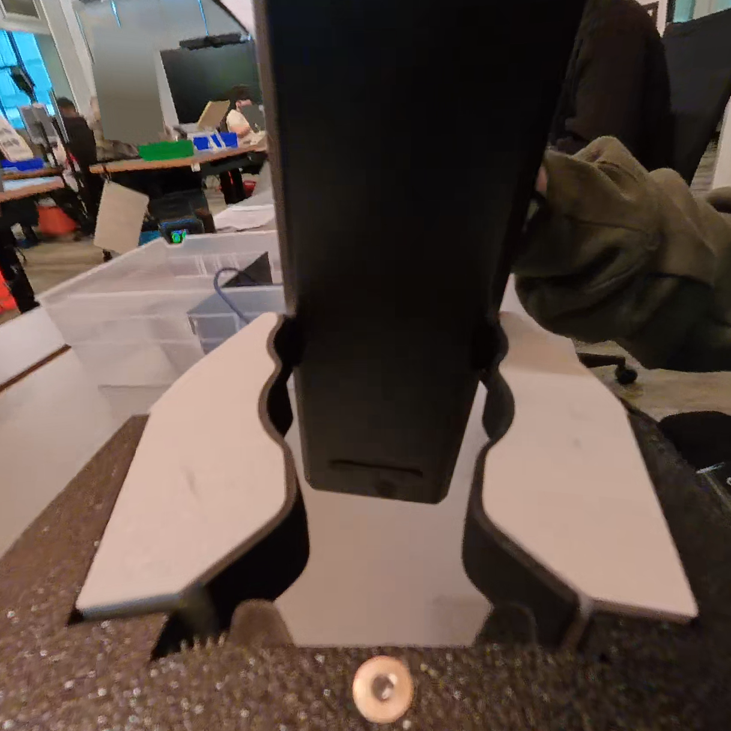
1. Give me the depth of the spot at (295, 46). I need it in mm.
78 mm
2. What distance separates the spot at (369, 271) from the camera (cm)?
10.6 cm
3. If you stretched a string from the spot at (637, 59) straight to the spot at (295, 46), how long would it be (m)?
1.149 m
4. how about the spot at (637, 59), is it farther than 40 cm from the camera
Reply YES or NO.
YES
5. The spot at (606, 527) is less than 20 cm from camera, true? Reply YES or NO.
YES
